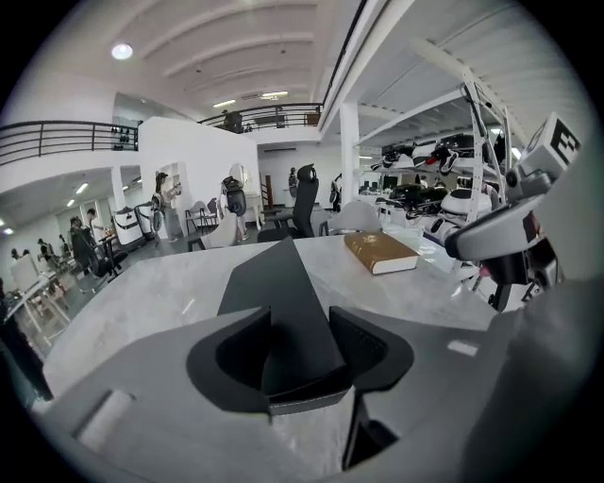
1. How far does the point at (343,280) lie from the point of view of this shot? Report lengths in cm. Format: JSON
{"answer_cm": 35.0}
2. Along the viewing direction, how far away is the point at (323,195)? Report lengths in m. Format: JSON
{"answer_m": 5.569}
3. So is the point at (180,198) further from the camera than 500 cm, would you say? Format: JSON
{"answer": false}
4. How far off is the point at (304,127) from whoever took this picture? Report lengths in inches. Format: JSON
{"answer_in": 154.6}
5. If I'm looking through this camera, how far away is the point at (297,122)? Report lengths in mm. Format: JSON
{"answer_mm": 4184}
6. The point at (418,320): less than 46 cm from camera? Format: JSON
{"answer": true}
